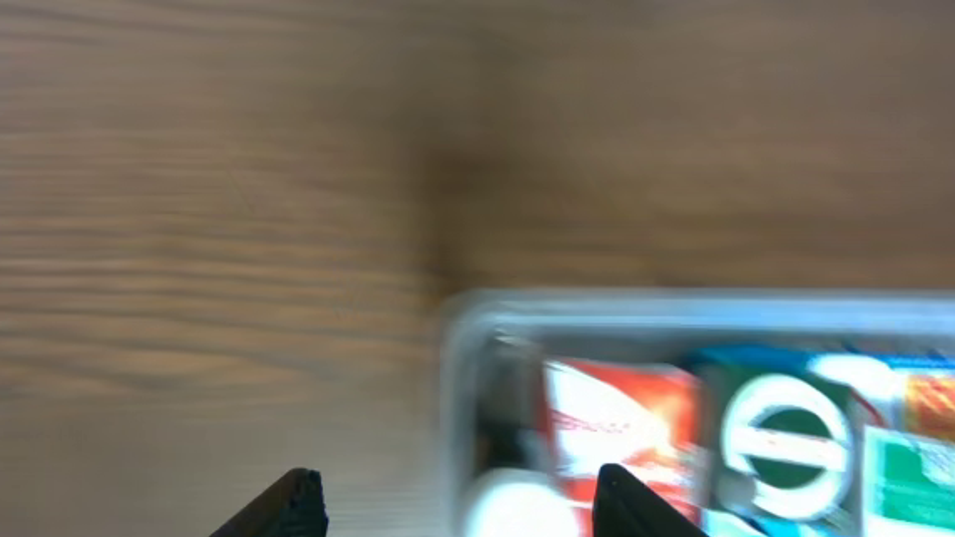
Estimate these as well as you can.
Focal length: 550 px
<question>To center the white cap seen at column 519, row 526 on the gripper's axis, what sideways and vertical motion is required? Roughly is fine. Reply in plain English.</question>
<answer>Jog 34 mm right and 120 mm down.</answer>
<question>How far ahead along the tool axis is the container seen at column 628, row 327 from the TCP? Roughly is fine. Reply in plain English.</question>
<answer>179 mm.</answer>
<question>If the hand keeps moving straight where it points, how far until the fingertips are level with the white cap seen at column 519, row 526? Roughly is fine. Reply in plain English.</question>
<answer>Around 100 mm forward.</answer>
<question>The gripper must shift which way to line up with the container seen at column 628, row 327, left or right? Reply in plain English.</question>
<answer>Hmm, right.</answer>
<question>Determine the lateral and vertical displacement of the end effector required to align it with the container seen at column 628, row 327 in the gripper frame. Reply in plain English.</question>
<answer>Move the gripper 97 mm right and 64 mm down.</answer>
